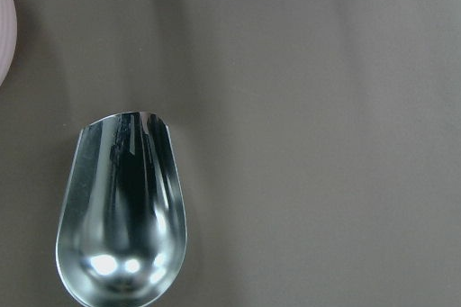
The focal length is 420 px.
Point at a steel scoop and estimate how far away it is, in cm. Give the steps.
Location: (122, 216)
Endpoints: (61, 211), (185, 211)
Span in the image = 185 - 61 = 124 px
Physical span ≈ 9.3 cm
Depth = focal length * physical span / span in the image = 420 * 9.3 / 124 = 31.5 cm
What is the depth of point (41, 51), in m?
0.351
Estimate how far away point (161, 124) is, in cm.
34.5
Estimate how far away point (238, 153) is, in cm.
35.0
